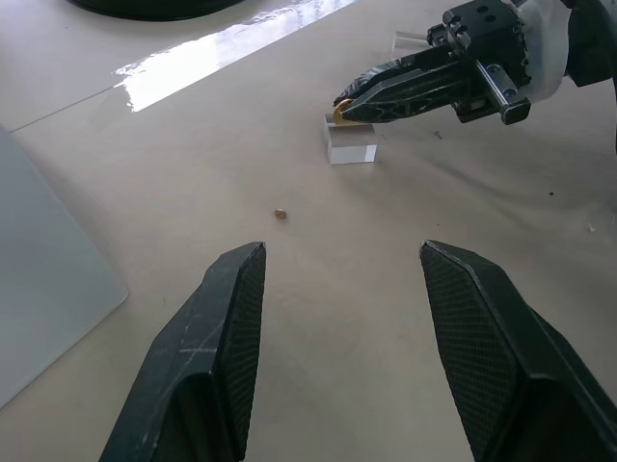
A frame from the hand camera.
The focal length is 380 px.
whether the tan crumb @ column 279, row 213 is farther from the viewer than the spot at column 455, row 342
Answer: yes
What's the distance to the tiny gold coin @ column 339, row 107 from the camera position?
Answer: roughly 23.1 cm
Say the depth of the spot at column 218, row 402.
Answer: roughly 6.0 cm
With the spot at column 370, row 367 as zero, what's the depth of the spot at column 350, row 132?
Answer: roughly 8.3 cm
